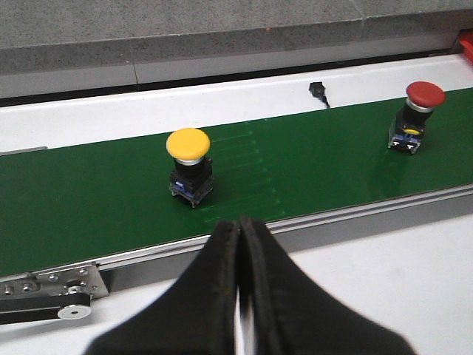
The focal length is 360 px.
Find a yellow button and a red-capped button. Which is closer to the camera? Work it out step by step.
Yellow button: at (188, 144), depth ≈ 31.4 cm
Red-capped button: at (424, 94), depth ≈ 37.8 cm
Depths: 31.4 < 37.8
Closer: yellow button
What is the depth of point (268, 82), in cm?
62.5
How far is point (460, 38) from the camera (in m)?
0.686
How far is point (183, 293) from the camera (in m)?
0.074
